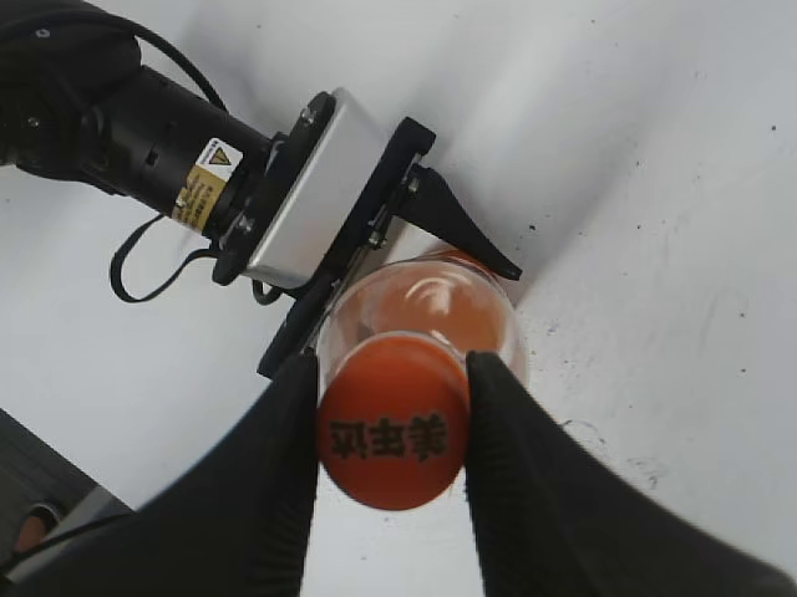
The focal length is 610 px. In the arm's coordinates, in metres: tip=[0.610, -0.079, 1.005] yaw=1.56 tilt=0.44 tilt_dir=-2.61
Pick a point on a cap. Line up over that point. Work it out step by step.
Cap: at (392, 421)
Where the gripper would land: (395, 403)
Gap right in the picture ≈ 0.003 m
Gap up in the picture ≈ 0.001 m
Picture right, in the arm's axes = (cos(yaw), sin(yaw)) = (cos(1.56), sin(1.56)) = (0.011, 1.000)
Picture up, in the arm's axes = (-sin(yaw), cos(yaw)) = (-1.000, 0.011)
Move = gap right × picture right + gap up × picture up = 0.003 × (0.011, 1.000) + 0.001 × (-1.000, 0.011) = (-0.001, 0.003) m
Target = tip + move = (0.610, -0.079) + (-0.001, 0.003) = (0.609, -0.076) m
Length of the move = √((-0.001)² + 0.003²) = 0.003 m
Lined up already (within 0.02 m)? 0.003 < 0.02, so yes
